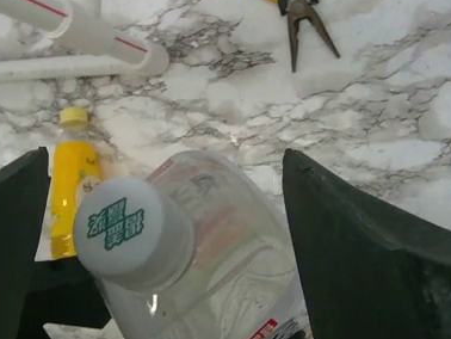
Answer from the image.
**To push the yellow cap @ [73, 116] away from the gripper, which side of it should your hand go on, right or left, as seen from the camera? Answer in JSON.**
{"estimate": "right"}

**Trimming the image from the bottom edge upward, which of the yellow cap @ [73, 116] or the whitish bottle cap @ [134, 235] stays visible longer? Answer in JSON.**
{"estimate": "the yellow cap"}

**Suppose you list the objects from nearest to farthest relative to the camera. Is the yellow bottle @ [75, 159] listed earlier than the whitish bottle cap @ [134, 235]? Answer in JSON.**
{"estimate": "no"}

